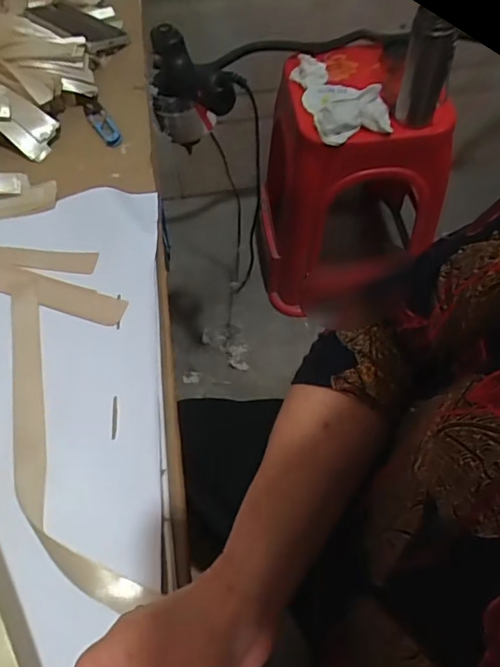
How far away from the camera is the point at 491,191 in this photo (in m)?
1.846

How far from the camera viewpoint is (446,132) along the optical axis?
102.9 centimetres

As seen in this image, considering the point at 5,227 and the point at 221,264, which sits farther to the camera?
the point at 221,264

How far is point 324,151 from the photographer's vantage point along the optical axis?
98.2 centimetres

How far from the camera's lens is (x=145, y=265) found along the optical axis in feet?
1.758

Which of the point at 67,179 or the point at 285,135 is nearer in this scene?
the point at 67,179

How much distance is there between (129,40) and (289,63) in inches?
17.84

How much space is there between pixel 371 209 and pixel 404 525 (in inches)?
55.30

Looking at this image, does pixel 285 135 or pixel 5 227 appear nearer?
pixel 5 227

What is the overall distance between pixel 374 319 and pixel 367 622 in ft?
3.631

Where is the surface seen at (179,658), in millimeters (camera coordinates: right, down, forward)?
(-37, 168, 271)

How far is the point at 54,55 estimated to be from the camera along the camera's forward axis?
68.3 cm

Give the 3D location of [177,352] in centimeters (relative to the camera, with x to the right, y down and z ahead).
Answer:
(-18.3, 4.8, 131.5)

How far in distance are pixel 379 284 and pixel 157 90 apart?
0.779 meters

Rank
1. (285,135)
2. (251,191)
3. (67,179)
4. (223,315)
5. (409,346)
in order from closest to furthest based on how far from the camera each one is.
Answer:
(409,346) < (67,179) < (285,135) < (223,315) < (251,191)

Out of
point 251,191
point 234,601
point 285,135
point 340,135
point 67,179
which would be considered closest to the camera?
point 234,601

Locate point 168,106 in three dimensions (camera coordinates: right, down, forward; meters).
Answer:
(-0.112, -0.312, 0.720)

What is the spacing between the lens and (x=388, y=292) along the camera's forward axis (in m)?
1.332

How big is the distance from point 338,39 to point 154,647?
1273 millimetres

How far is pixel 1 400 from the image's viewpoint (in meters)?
0.482

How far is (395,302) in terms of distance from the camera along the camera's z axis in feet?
4.416

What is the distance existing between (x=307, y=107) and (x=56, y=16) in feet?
1.540

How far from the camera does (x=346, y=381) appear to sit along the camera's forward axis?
362mm
